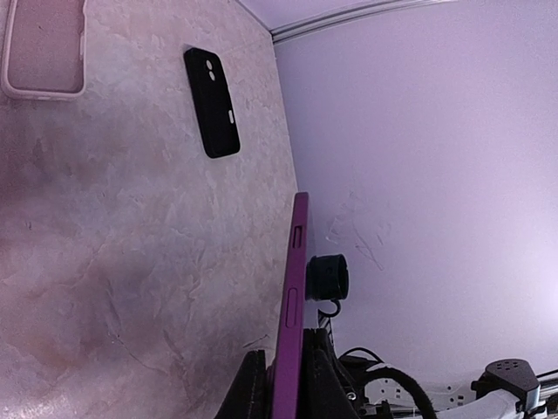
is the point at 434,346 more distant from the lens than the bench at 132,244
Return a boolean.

True

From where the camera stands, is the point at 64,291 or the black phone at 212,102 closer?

The nearer one is the point at 64,291.

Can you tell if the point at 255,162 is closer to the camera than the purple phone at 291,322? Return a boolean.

False

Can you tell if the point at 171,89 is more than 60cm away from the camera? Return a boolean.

False

